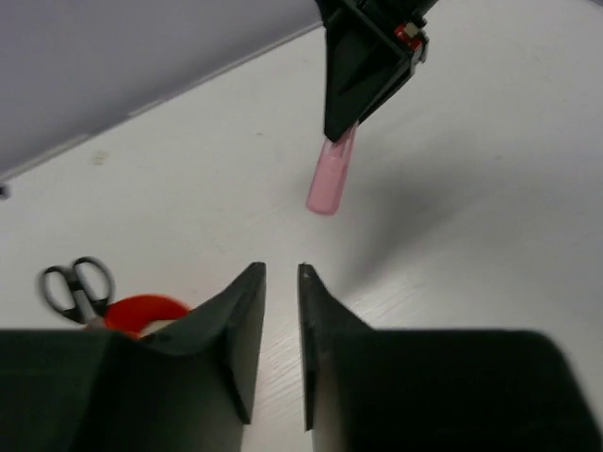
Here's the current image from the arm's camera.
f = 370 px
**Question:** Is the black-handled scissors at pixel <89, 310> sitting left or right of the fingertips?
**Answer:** left

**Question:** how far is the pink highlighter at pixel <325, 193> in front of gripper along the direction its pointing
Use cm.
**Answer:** 12.5

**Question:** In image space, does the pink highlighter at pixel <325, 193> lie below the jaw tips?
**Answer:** No.

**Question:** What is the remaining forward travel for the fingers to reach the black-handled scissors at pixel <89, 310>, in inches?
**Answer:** 3.1

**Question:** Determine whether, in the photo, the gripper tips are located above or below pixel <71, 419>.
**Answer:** Above.

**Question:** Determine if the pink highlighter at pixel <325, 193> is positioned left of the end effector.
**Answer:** No.

